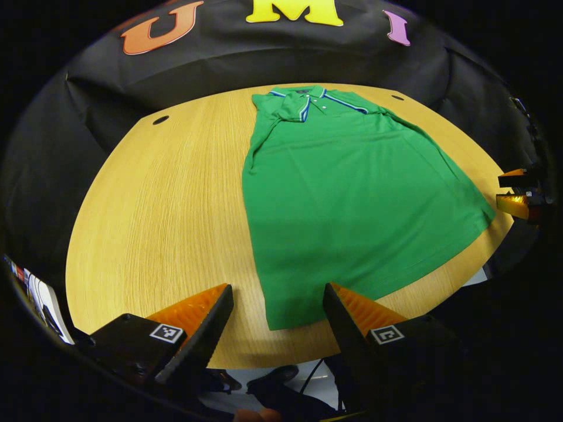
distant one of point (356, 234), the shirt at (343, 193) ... shirt at (343, 193)
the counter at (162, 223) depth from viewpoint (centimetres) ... 18.7
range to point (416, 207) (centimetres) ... 17.9
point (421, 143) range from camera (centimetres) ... 26.3
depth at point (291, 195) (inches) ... 7.8
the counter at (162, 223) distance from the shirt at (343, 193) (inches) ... 8.3
